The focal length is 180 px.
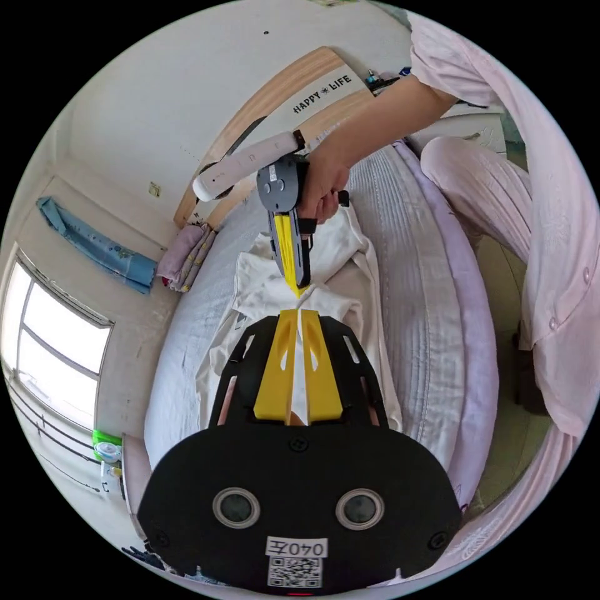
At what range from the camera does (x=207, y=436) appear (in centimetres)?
4.4

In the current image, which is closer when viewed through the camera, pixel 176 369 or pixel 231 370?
pixel 231 370

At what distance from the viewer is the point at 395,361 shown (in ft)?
0.631

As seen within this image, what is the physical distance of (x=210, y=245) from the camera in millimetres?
1456

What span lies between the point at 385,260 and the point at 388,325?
109 millimetres

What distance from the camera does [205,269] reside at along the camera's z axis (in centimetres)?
120.4

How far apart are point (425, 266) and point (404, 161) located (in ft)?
1.142

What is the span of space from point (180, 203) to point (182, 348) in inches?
55.27

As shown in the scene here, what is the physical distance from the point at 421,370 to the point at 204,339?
2.354ft

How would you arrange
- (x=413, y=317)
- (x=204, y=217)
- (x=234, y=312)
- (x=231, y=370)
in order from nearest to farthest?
(x=231, y=370) < (x=413, y=317) < (x=234, y=312) < (x=204, y=217)

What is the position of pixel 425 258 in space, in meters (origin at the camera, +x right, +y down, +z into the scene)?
(0.182, -0.069, 0.215)

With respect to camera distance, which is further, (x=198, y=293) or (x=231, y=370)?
(x=198, y=293)

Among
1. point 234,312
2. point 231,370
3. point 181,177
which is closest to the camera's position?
point 231,370

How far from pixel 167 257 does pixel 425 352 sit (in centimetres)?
191.1

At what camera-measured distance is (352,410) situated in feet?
0.198

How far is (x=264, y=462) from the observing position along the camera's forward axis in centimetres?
3.9

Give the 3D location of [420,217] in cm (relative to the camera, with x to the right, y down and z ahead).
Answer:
(20.9, -15.5, 24.3)

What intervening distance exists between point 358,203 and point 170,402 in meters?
1.163

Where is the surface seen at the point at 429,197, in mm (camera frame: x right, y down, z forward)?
(242, -205, 244)

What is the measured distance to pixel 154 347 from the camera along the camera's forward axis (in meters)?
1.427

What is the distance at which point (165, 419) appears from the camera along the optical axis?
2.240 feet

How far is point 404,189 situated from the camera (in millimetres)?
285
